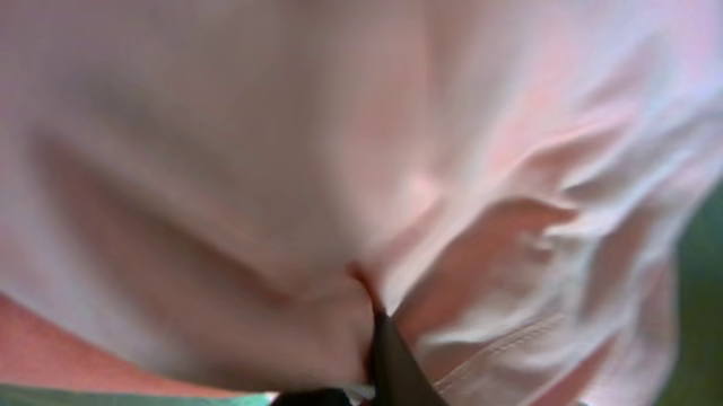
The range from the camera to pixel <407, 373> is 6.5 cm.
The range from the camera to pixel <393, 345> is 8.0 cm.
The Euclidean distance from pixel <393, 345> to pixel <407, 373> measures 1.5 cm.
